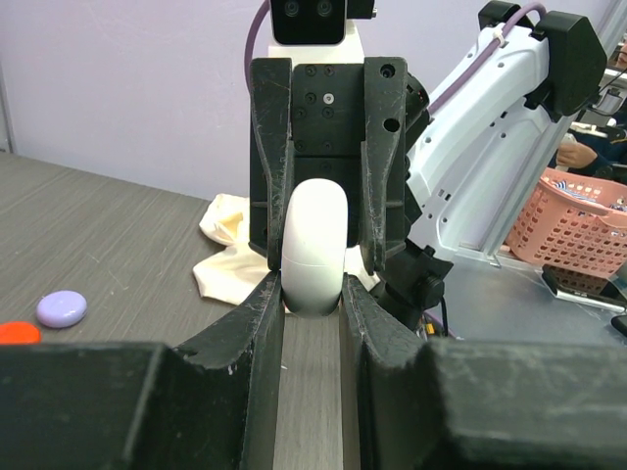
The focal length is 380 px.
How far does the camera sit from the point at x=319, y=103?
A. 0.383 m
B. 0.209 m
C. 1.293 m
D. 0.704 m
B
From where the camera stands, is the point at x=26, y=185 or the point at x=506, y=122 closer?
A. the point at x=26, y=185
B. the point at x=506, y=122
B
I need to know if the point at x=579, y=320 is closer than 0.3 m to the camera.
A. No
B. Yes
A
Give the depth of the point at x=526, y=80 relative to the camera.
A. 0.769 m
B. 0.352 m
B
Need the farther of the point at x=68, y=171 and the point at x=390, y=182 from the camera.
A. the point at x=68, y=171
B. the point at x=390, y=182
A
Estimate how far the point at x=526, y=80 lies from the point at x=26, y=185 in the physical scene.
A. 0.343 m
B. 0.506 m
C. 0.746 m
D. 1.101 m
C
